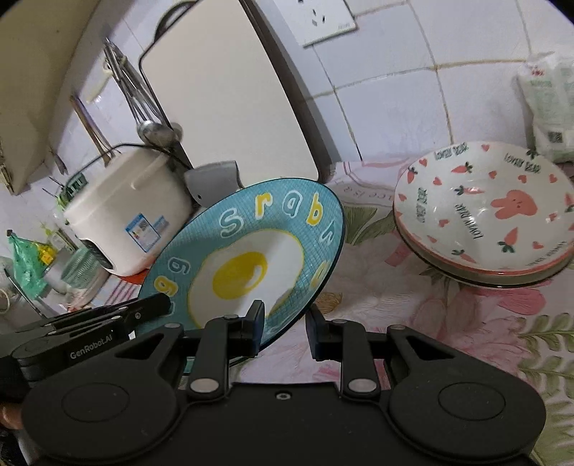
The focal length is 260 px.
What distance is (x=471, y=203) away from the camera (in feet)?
0.724

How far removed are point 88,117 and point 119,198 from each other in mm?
455

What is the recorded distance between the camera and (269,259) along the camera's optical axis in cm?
20.7

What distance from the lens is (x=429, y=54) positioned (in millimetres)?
233

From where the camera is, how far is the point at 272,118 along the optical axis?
0.364 meters

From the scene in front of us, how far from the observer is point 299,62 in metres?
0.320

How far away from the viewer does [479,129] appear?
0.891 feet

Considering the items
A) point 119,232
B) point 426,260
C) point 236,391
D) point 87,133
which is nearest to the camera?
point 236,391

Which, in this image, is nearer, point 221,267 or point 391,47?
point 221,267

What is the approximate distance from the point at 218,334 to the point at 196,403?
0.114ft

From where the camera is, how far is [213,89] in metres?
0.370

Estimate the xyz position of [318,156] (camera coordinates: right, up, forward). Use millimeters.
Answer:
(55, 143, 391)

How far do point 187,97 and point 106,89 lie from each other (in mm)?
321

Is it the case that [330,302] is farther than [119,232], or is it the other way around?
[119,232]

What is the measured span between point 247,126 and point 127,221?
0.282m

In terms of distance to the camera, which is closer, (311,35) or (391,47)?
(391,47)

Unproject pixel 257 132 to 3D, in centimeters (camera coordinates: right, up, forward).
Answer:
(-3.9, 18.4, 39.3)

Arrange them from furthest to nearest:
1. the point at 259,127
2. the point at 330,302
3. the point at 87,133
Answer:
the point at 87,133 > the point at 259,127 > the point at 330,302

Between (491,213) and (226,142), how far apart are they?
411 millimetres

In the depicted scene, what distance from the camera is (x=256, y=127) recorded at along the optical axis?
0.387 m

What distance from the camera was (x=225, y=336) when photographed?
0.084 m

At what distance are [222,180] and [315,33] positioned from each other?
0.310 metres

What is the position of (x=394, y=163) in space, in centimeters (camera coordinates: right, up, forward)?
(16.6, 12.7, 35.7)
